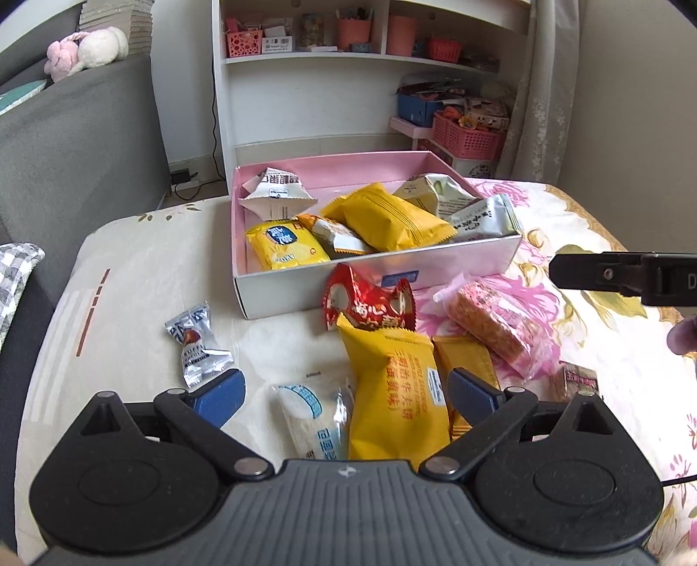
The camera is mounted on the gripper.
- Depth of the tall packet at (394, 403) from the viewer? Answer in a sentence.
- The distance from the camera to the tall packet at (394, 403) is 16.1cm.
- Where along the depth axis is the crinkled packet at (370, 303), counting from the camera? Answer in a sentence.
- Measured from the camera, the crinkled packet at (370, 303) is 23.0cm away.
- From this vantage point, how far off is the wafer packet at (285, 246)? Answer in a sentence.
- The z-distance from the camera to the wafer packet at (285, 246) is 27.4cm.
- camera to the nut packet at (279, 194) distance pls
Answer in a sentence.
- From the viewpoint of this photo, the nut packet at (279, 194) is 31.8cm away.
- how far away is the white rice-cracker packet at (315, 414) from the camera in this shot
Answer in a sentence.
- From the look of it, the white rice-cracker packet at (315, 414) is 18.2cm from the camera.
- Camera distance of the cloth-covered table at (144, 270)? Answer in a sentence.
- Along the camera's viewing axis, the cloth-covered table at (144, 270) is 28.1cm out.
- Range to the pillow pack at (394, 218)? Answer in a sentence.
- The distance between the lens and the pillow pack at (394, 218) is 27.8cm.
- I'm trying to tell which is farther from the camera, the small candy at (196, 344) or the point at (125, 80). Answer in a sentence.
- Between the small candy at (196, 344) and the point at (125, 80), the more distant from the lens is the point at (125, 80).
